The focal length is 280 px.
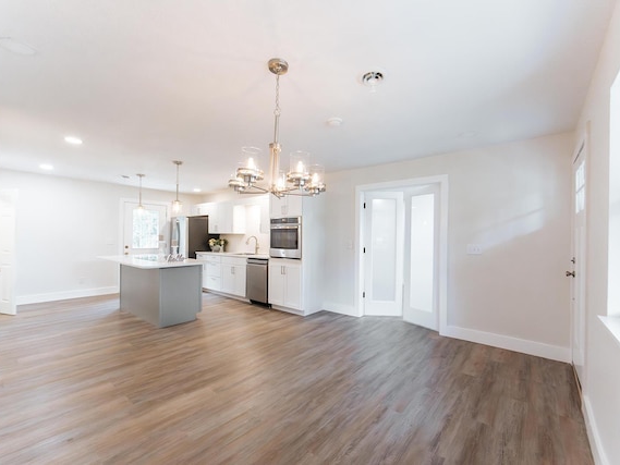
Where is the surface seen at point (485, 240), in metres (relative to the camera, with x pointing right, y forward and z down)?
(2.25, 3.53, 0.10)

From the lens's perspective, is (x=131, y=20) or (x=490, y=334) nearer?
(x=131, y=20)

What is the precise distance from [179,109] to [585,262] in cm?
374

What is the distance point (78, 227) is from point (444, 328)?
7313 mm

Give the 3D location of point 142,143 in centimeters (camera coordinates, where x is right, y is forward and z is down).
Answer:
(-216, 367, -115)

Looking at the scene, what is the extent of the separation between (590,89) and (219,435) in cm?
374

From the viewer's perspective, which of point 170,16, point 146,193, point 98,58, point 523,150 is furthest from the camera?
point 146,193

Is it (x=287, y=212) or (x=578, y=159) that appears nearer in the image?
(x=578, y=159)

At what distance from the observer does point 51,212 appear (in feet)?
19.0

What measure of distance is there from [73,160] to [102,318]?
257cm

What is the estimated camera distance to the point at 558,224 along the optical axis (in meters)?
3.09

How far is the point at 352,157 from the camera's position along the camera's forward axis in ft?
13.5

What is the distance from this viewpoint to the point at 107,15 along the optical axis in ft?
5.03

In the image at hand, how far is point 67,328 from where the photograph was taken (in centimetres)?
407

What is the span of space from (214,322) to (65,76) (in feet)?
11.3

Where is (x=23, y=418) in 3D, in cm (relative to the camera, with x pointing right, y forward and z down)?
(-209, 210, 136)

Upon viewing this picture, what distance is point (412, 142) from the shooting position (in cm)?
342

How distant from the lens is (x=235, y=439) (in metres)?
1.88

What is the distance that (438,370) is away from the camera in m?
2.84

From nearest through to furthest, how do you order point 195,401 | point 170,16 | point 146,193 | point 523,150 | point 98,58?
point 170,16 → point 98,58 → point 195,401 → point 523,150 → point 146,193

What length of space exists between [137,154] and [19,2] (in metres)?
2.85

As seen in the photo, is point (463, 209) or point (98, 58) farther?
point (463, 209)

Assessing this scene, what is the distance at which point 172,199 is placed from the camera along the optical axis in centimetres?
768
